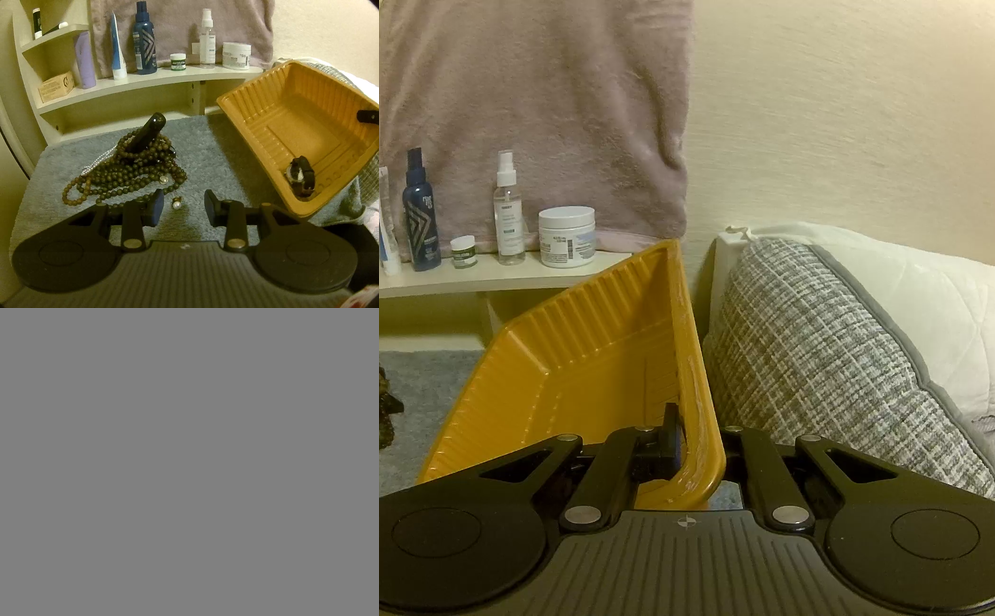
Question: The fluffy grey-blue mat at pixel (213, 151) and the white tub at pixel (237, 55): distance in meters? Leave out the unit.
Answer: 0.210

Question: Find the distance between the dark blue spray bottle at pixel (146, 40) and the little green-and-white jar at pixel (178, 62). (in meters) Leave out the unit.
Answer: 0.078

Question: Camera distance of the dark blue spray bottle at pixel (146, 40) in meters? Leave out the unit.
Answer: 0.273

